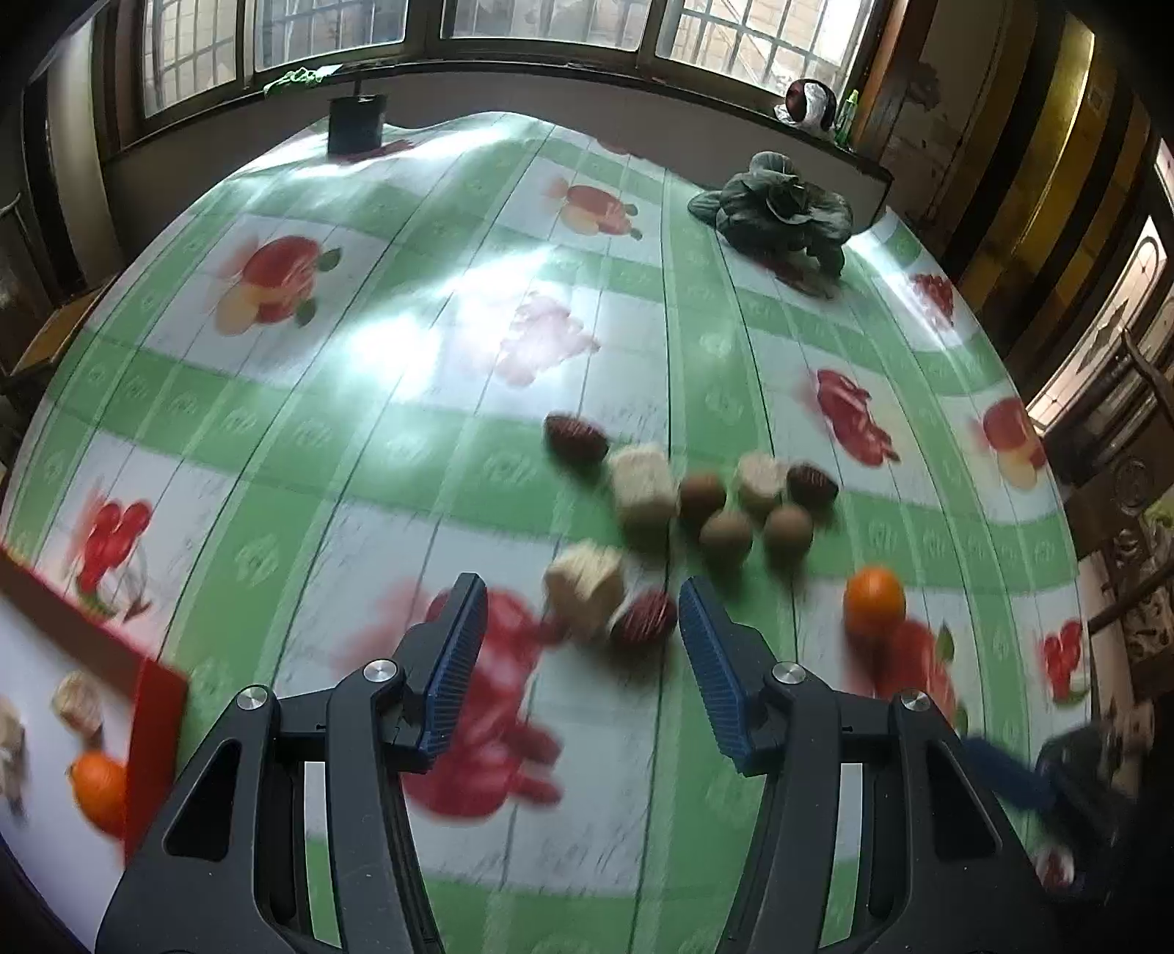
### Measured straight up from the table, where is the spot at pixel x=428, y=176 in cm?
4.2 cm

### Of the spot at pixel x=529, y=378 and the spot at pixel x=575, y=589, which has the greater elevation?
the spot at pixel x=575, y=589

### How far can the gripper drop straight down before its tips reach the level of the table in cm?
3.8 cm

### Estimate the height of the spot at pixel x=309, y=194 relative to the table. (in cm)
4.9 cm

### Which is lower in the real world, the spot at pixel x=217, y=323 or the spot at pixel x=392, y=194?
the spot at pixel x=217, y=323

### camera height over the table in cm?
16.3 cm

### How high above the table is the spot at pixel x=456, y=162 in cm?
4.6 cm

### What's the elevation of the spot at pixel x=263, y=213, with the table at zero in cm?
4.7 cm

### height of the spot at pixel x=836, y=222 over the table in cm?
6.3 cm

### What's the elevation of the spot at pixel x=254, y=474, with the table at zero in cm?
0.0 cm

